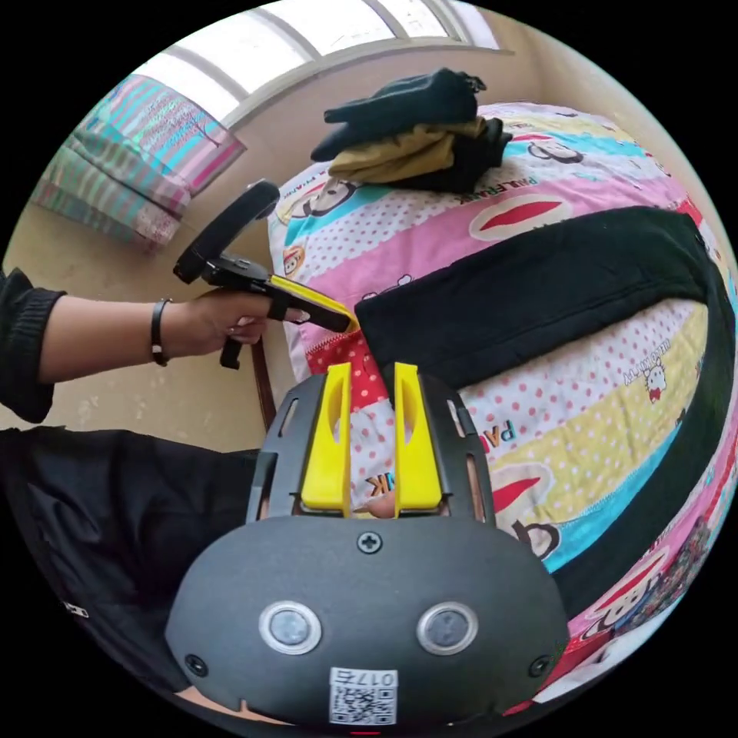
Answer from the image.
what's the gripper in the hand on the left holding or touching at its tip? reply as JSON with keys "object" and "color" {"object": "garment", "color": "black"}
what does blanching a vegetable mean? brief boiling, then cooling in ice water
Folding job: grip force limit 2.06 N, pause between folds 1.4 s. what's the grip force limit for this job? 2.06 N
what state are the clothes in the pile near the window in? They are folded and stacked.
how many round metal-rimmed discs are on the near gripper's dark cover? two
What's the distance from my viewpoint to the wide pant leg at (538, 292)? Reply in plain English. The picture puts the wide pant leg at (538, 292) at a depth of 9.0 inches.
